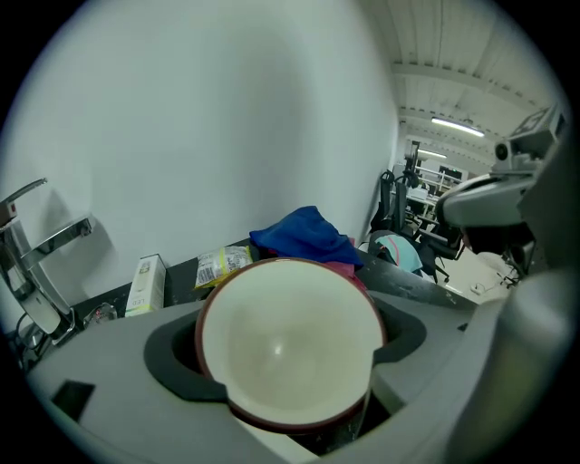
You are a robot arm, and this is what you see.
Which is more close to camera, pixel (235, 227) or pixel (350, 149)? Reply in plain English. It's pixel (235, 227).
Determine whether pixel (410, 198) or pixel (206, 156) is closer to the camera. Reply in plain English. Pixel (206, 156) is closest.
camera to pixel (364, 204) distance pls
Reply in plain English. I'd estimate 117.3 cm.
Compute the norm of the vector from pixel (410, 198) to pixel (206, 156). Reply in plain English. They're about 383.4 cm apart.
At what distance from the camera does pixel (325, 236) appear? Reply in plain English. About 20.0 cm.
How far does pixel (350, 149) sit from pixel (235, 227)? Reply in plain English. Roughly 62.3 cm in a straight line.
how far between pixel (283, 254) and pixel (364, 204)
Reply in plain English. I get 122.2 cm.
